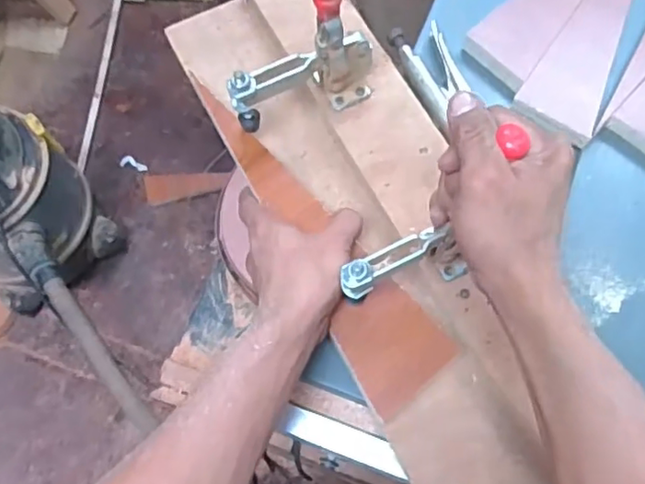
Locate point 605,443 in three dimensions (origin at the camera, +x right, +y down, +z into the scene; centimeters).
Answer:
(14.6, 10.4, 29.1)

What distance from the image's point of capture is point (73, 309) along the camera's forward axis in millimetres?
1106

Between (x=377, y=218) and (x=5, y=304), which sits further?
(x=5, y=304)

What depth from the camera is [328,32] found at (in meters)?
0.45

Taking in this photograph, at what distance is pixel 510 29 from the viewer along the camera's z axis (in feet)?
1.86

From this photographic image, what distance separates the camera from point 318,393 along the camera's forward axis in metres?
0.47

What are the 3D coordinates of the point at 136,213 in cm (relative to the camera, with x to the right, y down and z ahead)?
(-44.8, -6.2, 149.9)

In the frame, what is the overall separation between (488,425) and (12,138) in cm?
104.2

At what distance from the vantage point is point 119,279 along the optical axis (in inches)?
56.60

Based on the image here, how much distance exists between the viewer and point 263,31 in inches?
22.48

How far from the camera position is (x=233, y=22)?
573 mm

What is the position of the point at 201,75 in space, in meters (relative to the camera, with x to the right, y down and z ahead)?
(-0.104, -0.143, 0.550)

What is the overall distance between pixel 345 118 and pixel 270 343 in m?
0.22

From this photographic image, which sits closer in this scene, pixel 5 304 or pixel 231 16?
pixel 231 16

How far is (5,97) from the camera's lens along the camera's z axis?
63.27 inches

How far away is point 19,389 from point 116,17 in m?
1.01

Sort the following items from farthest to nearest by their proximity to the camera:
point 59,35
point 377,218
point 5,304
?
1. point 59,35
2. point 5,304
3. point 377,218

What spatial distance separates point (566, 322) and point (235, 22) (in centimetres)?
41.1

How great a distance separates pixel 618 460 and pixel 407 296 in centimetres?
19.4

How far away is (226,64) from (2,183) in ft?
2.39

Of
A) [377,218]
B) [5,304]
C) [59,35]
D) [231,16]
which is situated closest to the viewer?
[377,218]

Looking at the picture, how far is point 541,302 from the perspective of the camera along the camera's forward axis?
1.061 feet
